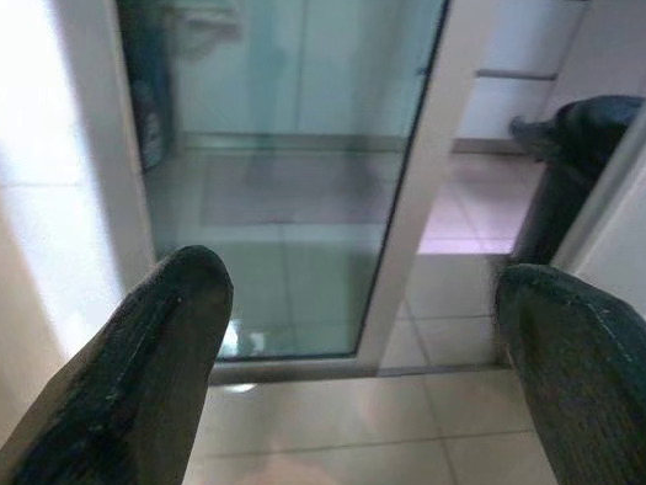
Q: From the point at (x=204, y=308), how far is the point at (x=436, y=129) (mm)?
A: 568 mm
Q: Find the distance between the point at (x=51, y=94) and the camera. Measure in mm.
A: 309 mm
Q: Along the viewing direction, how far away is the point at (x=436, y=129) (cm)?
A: 61 cm
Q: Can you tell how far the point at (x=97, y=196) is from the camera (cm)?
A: 37 cm
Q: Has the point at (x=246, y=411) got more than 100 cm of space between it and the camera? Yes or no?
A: no
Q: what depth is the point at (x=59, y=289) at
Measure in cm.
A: 43 cm
